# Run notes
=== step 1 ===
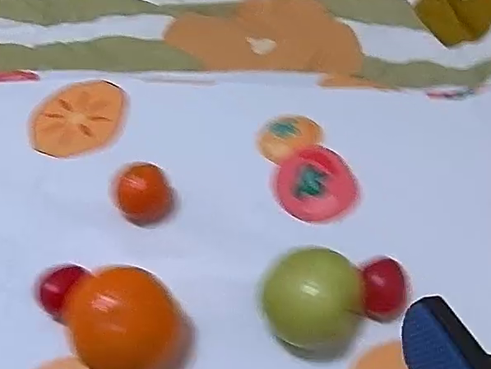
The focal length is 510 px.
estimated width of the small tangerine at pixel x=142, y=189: 4 cm
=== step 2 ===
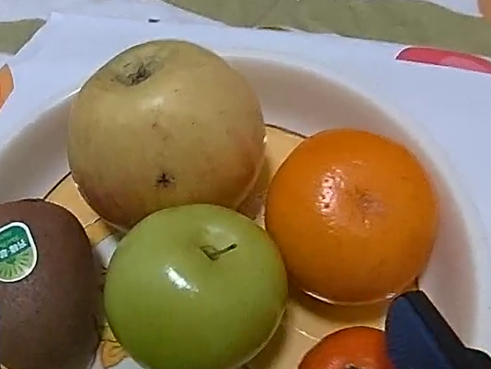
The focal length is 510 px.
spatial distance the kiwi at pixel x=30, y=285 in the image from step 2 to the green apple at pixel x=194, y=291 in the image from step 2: 6 cm
